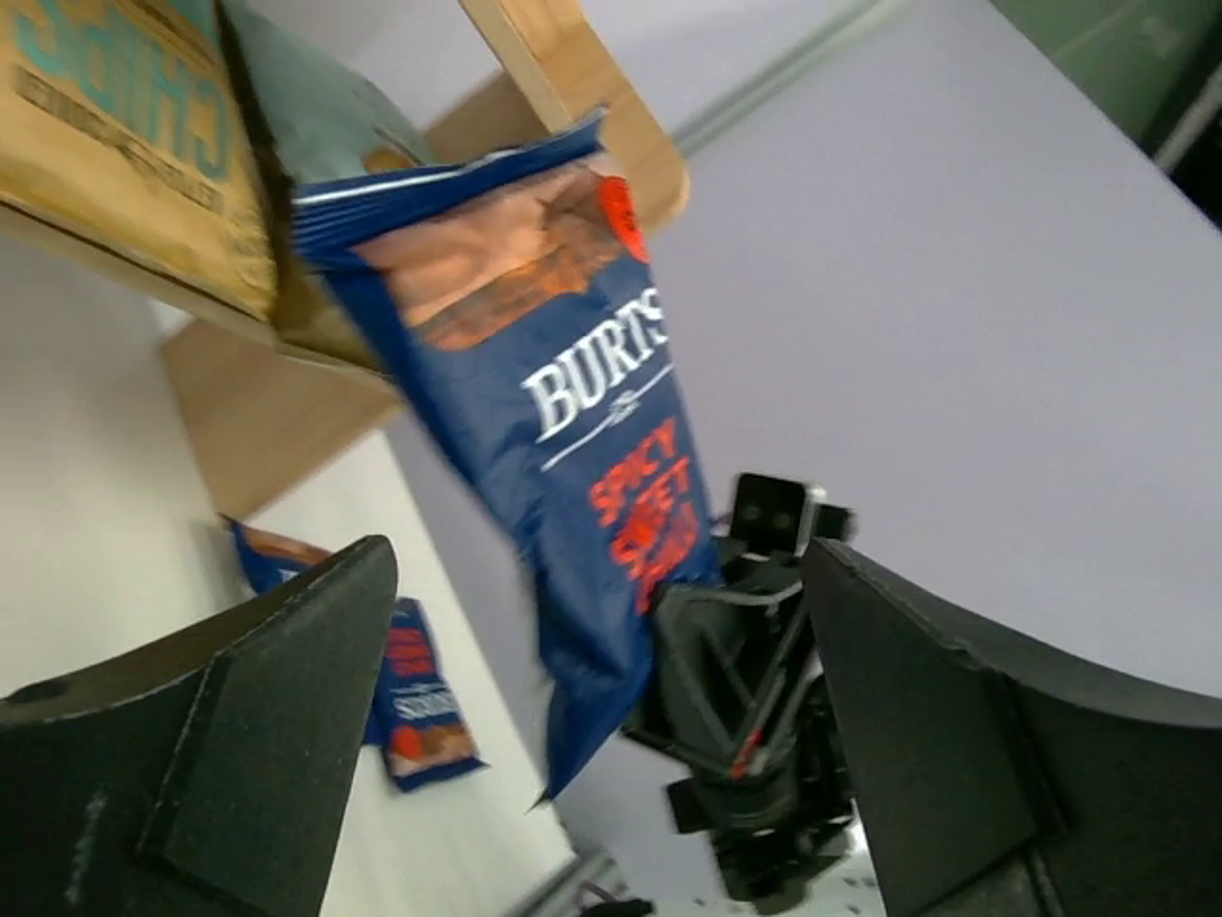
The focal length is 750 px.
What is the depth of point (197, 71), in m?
0.376
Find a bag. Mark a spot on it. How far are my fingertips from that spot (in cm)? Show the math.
Where the fingertips would meet: at (604, 562), depth ≈ 14.9 cm
Bag: at (493, 281), depth ≈ 21.0 cm
Forward = object depth - fingertip depth = 21.0 - 14.9 = 6.1 cm
Right of the fingertips ≈ -3.2 cm
Down from the fingertips ≈ -7.1 cm
Distance = sqrt(forward^2 + right^2 + down^2) = sqrt(6.1^2 + (-3.2)^2 + (-7.1)^2) = 9.9 cm
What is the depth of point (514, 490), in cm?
21.6
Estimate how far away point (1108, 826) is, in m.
0.062
